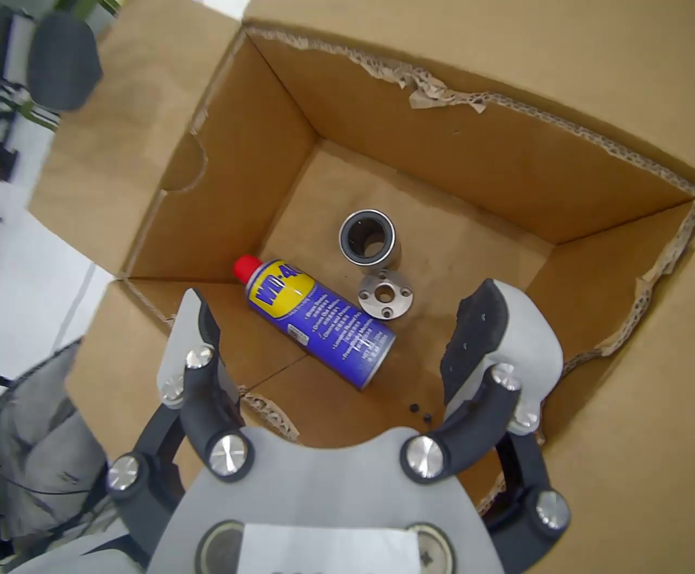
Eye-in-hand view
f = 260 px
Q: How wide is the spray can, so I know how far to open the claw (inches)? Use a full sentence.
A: The spray can has a width of 2.4 inches.
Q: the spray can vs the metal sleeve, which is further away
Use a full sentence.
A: Between the spray can and the metal sleeve, the greater distance from the camera belongs to the metal sleeve.
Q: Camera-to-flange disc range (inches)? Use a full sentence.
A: In this image, the depth of the flange disc is roughly 10.8 inches.
